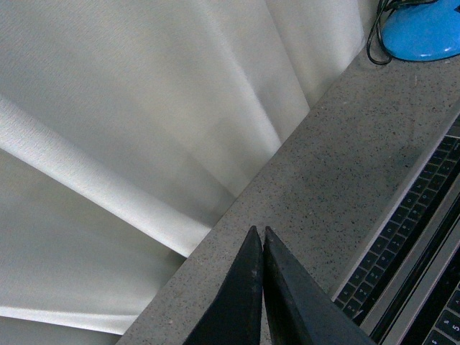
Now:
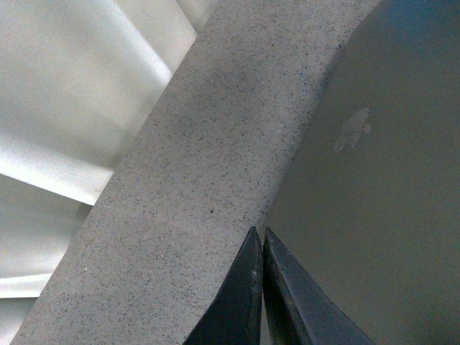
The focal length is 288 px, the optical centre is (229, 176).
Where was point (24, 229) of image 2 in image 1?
[128, 271]
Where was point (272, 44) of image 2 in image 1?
[393, 132]
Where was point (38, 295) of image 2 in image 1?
[122, 334]
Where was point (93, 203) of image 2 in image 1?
[188, 256]
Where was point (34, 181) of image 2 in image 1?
[149, 232]
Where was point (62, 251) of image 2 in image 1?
[151, 296]
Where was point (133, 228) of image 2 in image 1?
hidden
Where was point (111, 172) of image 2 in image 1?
[208, 229]
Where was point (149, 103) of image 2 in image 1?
[254, 168]
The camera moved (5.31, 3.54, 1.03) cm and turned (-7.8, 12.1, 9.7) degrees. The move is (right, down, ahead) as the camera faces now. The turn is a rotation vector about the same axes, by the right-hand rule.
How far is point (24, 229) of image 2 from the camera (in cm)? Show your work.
In image 1: (128, 271)
Lens distortion: small
Corrected for the turn = (128, 271) rotated by (7.8, -12.1, -9.7) degrees = (75, 258)
Shift in x = 75 − 24 = 51 px
Pixels from centre = 75 − 229 = -154 px
Depth = (focal length × move right − pixels from centre × move ahead) / shift = (288 × 5.31 − (-154) × 1.03) / 51 = (1529.28 − (-158.62)) / 51 = 1687.9 / 51 = 33.1 cm
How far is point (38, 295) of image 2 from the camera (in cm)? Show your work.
In image 1: (122, 334)
Lens distortion: small
Corrected for the turn = (122, 334) rotated by (7.8, -12.1, -9.7) degrees = (84, 319)
Shift in x = 84 − 38 = 46 px
Pixels from centre = 84 − 229 = -145 px
Depth = (focal length × move right − pixels from centre × move ahead) / shift = (288 × 5.31 − (-145) × 1.03) / 46 = (1529.28 − (-149.35)) / 46 = 1678.63 / 46 = 36.5 cm
